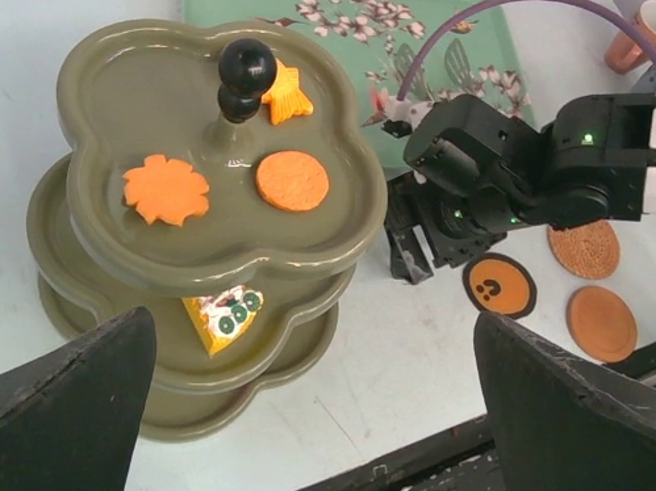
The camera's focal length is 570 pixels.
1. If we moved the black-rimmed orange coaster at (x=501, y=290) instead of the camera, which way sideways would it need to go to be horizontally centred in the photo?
Left
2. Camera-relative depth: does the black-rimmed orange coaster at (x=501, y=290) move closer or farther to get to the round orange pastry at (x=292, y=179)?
Closer
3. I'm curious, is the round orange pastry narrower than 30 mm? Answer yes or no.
No
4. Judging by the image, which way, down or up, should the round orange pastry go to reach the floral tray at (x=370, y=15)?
Up
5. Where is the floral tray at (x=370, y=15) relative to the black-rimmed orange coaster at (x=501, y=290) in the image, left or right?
Left
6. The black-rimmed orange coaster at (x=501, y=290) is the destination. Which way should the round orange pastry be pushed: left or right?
Right
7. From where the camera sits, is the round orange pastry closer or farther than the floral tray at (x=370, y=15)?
Closer
